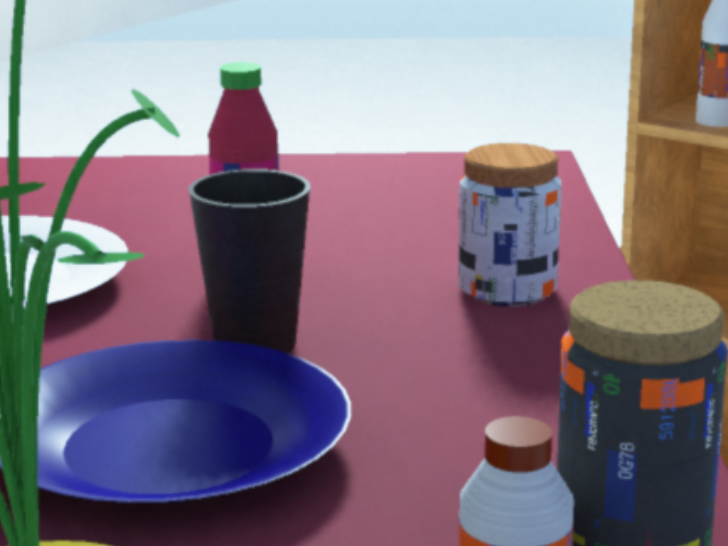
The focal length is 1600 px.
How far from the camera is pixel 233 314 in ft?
3.443

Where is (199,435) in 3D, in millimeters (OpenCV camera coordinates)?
(-98, 97, 951)

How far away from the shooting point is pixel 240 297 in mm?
1042

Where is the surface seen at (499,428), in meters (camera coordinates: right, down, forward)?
(0.061, 0.070, 0.717)

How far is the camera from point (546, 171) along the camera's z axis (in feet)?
3.670

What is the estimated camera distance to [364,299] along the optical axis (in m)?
1.165

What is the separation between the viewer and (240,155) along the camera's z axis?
115.1cm

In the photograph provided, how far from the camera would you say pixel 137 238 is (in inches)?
50.87

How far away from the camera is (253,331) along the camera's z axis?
105.3cm

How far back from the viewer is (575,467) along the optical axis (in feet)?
2.453

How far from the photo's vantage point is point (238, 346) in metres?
1.025
